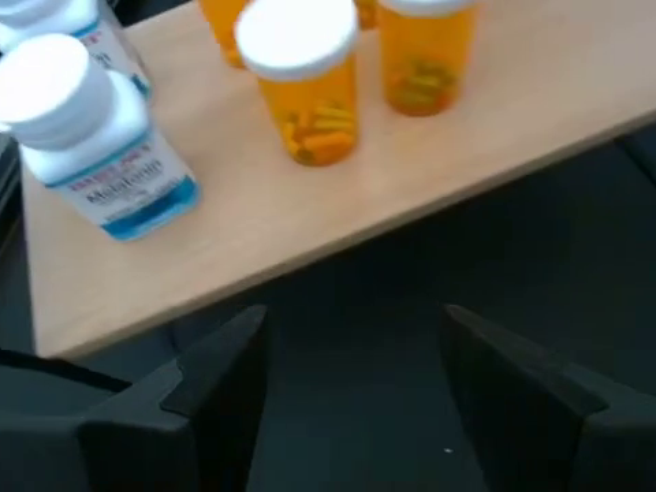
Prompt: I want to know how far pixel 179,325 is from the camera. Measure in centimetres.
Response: About 35.0cm

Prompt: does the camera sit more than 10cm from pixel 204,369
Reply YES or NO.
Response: NO

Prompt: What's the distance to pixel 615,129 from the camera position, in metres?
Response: About 0.202m

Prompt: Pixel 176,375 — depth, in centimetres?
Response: About 6.8cm

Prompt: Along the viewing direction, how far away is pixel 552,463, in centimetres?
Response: About 6.4cm

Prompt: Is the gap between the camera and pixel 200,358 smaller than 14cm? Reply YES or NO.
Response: YES

